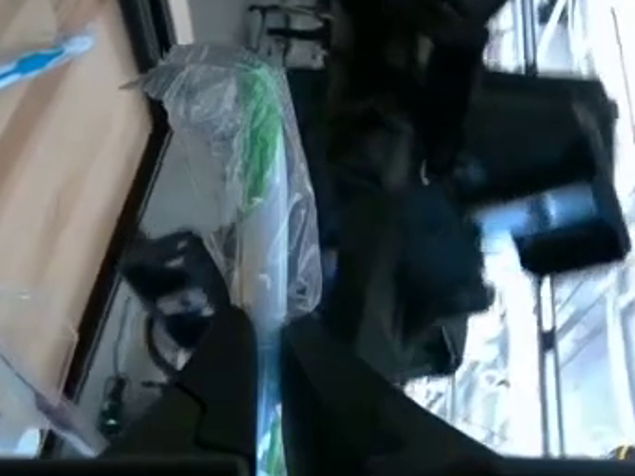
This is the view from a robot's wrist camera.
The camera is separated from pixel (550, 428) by 427cm.
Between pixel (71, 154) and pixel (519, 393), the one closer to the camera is pixel (71, 154).
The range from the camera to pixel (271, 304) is 10cm.
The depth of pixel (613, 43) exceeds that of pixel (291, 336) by 450cm.
